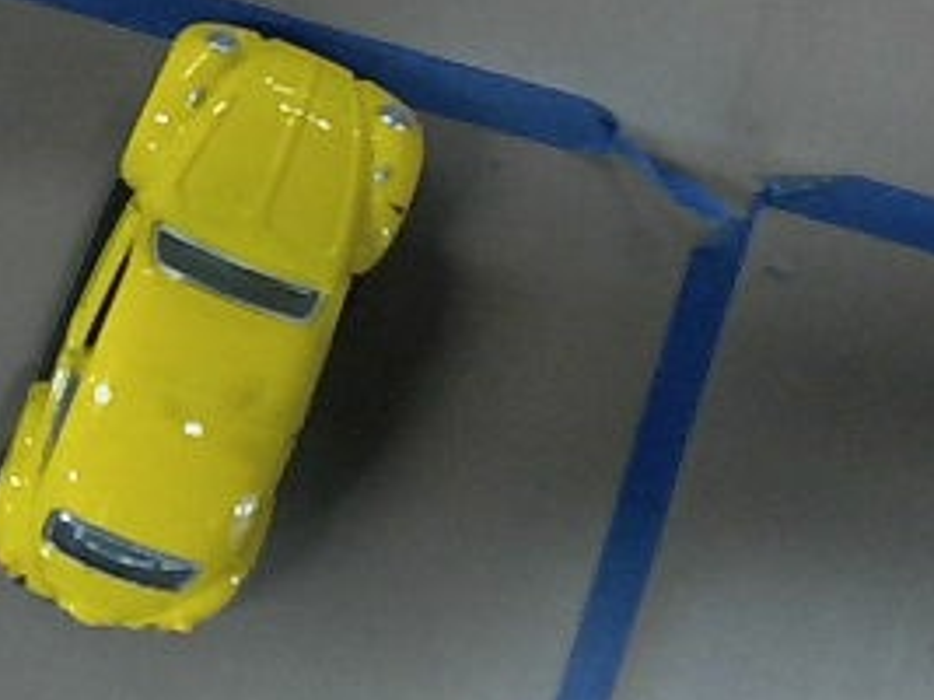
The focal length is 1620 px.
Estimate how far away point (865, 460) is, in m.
0.31
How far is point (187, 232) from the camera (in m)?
0.26
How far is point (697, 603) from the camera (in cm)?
31.0
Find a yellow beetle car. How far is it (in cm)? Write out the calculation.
Location: (271, 166)
Opposite edges: (76, 614), (319, 56)
Apparent size = √((319 - 76)² + (614 - 56)²) = 609 px
True size ≈ 10.3 cm
Depth = focal length × true size / apparent size = 1620 × 10.3 / 609 = 27.4 cm
